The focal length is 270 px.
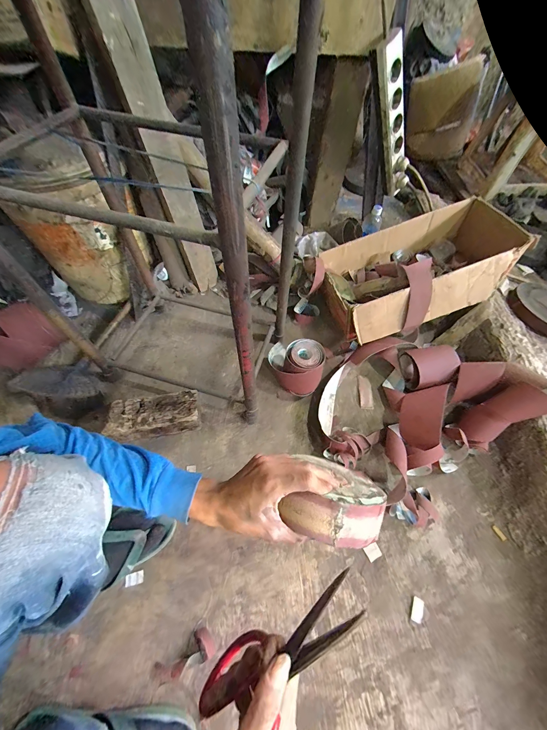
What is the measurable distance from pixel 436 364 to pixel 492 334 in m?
0.200

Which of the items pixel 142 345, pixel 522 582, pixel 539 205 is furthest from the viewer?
pixel 539 205

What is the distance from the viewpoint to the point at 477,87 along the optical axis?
3.857ft

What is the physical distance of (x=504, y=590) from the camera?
49.3cm

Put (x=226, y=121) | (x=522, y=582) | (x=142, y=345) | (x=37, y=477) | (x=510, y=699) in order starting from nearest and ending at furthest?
(x=226, y=121)
(x=37, y=477)
(x=510, y=699)
(x=522, y=582)
(x=142, y=345)

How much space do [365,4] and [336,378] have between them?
0.825 m

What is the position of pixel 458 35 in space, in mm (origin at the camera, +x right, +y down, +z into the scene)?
(809, -1439, 1163)

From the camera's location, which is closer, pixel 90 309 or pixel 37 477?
pixel 37 477

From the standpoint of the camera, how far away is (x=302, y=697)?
1.346ft

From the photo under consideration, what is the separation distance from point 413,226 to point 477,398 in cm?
52.8

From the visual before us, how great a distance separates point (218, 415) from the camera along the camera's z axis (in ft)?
2.154

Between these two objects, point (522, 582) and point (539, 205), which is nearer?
point (522, 582)

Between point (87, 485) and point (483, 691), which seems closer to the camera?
point (87, 485)

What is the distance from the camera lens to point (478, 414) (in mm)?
619

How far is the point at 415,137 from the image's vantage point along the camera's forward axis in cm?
131.1

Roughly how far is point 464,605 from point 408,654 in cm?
13.3

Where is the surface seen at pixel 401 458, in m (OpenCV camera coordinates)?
(0.263, 0.191, 0.545)

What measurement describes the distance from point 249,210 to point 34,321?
62.8cm

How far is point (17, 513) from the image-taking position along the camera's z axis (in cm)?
17.5

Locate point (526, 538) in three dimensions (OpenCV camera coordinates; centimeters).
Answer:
(50.6, 34.7, 53.3)

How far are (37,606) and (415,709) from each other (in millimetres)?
574

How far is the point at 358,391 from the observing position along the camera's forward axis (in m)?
0.705

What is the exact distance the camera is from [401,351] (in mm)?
730
